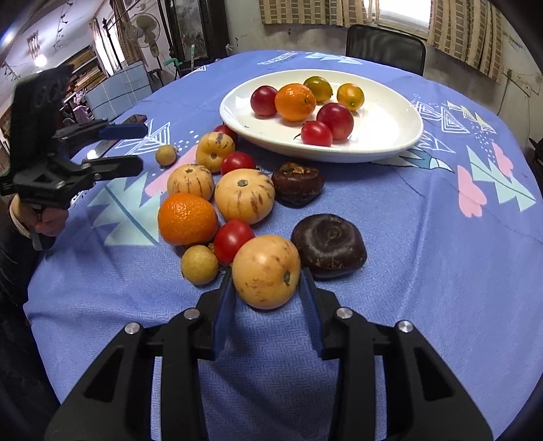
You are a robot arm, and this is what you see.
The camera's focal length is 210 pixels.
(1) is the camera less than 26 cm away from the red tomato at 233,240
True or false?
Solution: true
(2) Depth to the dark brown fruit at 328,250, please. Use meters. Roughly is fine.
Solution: 0.12 m
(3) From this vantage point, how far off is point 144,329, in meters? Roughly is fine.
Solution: 0.07 m
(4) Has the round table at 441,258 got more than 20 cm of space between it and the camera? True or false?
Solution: false
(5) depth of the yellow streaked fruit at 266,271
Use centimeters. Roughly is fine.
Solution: 10 cm
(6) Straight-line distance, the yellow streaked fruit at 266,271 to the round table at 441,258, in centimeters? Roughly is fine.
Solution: 14 cm
